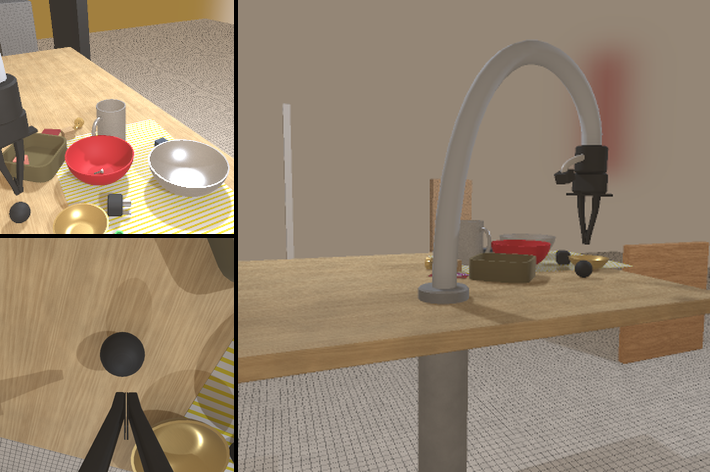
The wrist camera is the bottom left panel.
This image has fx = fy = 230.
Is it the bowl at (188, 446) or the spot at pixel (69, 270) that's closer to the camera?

the spot at pixel (69, 270)

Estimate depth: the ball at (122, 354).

approximately 7.3 inches

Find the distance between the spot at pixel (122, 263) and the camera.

approximately 7.7 inches

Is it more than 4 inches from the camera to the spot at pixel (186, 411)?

yep

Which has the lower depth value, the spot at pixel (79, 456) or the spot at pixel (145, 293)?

the spot at pixel (145, 293)

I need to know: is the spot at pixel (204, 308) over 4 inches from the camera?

yep

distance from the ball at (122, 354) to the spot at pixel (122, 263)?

approximately 3.0 inches

